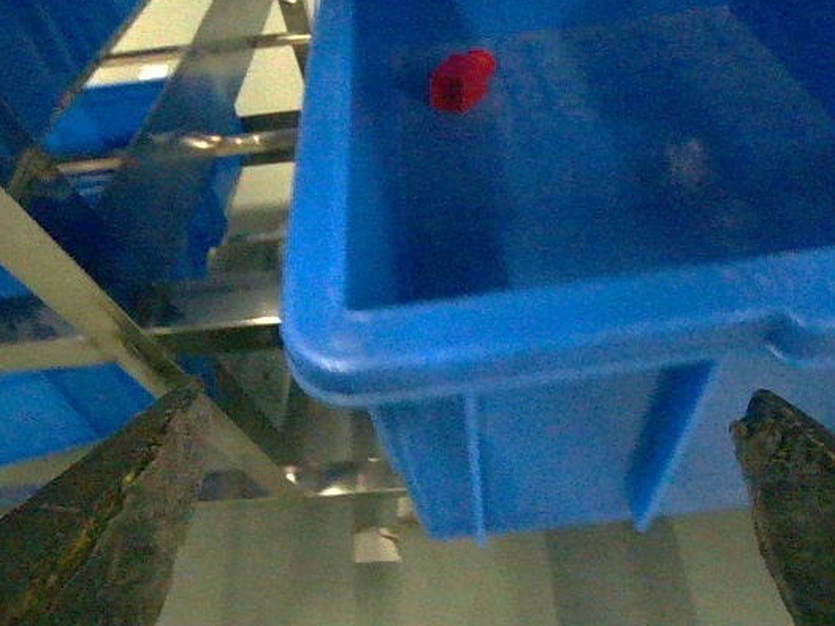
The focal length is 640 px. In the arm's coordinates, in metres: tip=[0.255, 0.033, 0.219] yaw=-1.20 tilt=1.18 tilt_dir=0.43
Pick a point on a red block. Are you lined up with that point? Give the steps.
Red block: at (461, 80)
Where the gripper would land if lowered vertically: (511, 623)
Offset right in the picture ≈ -0.011 m
Offset up in the picture ≈ 0.380 m
Picture right, in the arm's axes = (cos(yaw), sin(yaw)) = (cos(-1.20), sin(-1.20)) = (0.362, -0.932)
Picture up, in the arm's axes = (-sin(yaw), cos(yaw)) = (0.932, 0.362)
Move = offset right * picture right + offset up * picture up = -0.011 * (0.362, -0.932) + 0.380 * (0.932, 0.362) = (0.350, 0.148) m
New position = tip + move = (0.255, 0.033) + (0.350, 0.148) = (0.605, 0.181) m
Distance to move = sqrt(0.350^2 + 0.148^2) = 0.380 m
Lined up (within 0.02 m)? 0.380 >= 0.02, so no
